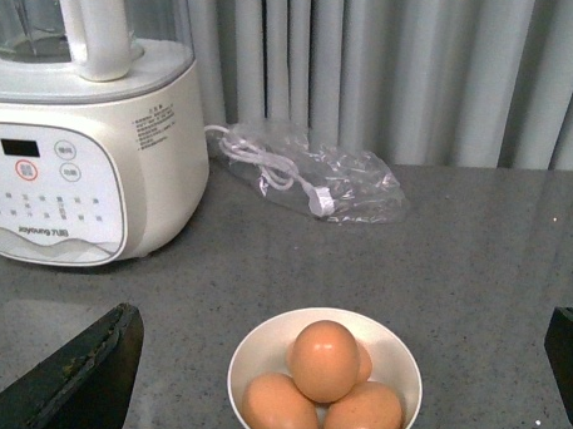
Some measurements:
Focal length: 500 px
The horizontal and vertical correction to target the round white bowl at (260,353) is 32 millimetres left and 184 millimetres down.
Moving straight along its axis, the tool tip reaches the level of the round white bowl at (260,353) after 168 millimetres.
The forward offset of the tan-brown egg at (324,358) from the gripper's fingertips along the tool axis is 126 millimetres.
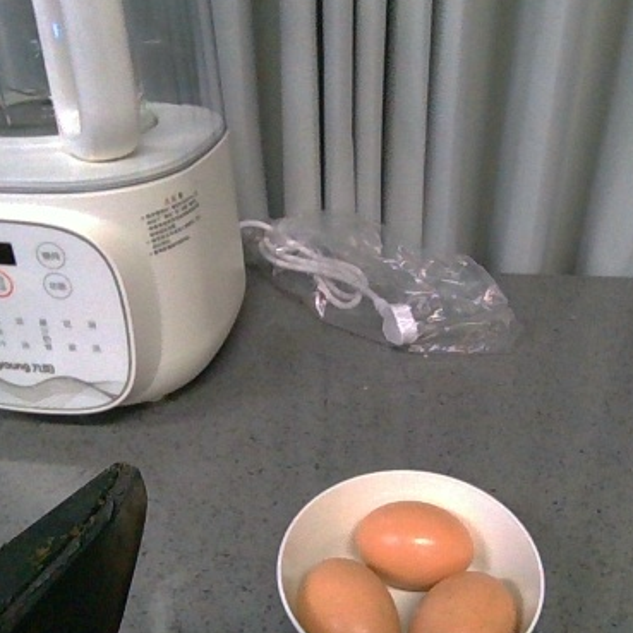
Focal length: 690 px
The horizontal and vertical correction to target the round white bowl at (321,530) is 25 millimetres left and 183 millimetres down.
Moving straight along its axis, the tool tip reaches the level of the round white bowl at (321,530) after 167 millimetres.
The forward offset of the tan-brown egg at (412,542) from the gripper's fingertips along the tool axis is 153 millimetres.
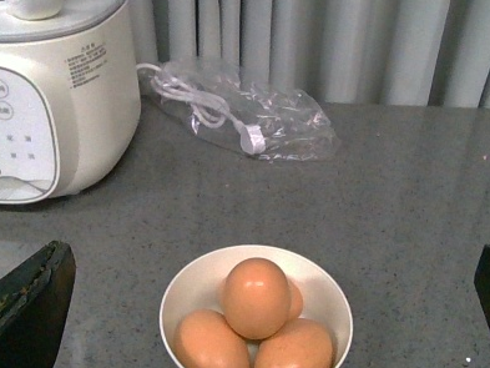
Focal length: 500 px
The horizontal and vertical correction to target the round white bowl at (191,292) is 32 millimetres left and 185 millimetres down.
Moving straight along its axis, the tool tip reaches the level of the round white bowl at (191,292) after 167 millimetres.
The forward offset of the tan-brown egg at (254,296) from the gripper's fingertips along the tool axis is 126 millimetres.
